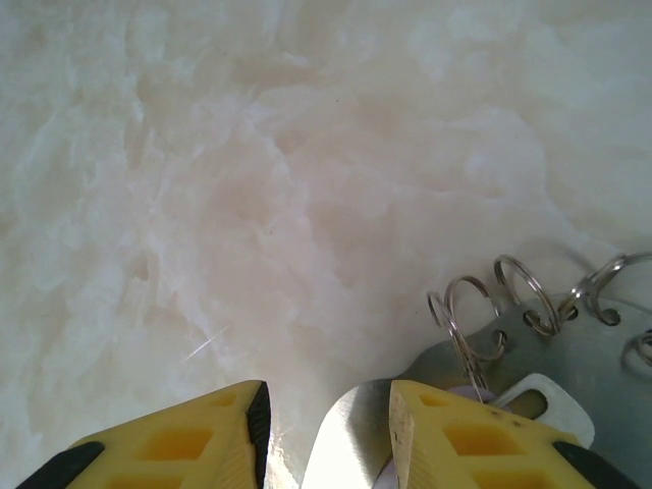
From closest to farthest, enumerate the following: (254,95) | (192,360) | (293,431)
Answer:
1. (293,431)
2. (192,360)
3. (254,95)

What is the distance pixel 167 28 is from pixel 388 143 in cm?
14.4

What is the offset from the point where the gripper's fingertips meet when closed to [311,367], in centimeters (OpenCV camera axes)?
(-0.5, 0.3, 3.5)

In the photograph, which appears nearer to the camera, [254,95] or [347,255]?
[347,255]

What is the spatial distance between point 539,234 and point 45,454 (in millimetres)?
204

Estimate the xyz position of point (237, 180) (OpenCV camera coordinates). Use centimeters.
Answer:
(-3.5, -2.7, 16.0)

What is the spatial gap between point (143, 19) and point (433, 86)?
0.170 meters

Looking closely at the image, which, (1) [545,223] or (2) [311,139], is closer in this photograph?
(1) [545,223]

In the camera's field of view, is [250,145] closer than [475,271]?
No

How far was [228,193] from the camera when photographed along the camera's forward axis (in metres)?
0.160

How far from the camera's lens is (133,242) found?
174 millimetres

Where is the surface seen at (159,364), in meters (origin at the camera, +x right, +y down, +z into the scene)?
(-0.064, 0.044, 0.153)

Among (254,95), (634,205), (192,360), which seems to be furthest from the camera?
(254,95)

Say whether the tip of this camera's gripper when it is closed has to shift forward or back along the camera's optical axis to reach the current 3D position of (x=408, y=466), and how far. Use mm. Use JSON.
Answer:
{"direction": "back", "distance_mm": 18}

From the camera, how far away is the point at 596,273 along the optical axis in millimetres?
104

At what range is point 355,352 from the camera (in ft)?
0.407

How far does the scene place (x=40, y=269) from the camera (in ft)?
0.642

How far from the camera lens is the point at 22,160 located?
22.6 cm

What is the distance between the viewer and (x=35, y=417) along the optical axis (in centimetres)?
17.2

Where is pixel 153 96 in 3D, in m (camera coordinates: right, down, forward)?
(-0.084, -0.074, 0.194)

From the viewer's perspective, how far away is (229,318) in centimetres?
14.5

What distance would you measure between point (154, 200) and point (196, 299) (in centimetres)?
5.3

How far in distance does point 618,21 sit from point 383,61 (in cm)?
7.1

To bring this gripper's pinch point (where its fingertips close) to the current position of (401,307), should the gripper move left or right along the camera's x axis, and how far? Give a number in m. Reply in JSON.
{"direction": "right", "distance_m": 0.022}

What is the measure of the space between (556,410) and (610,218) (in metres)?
0.052

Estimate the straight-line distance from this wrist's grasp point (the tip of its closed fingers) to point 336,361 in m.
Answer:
0.033

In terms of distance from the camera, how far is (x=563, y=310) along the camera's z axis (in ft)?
0.342
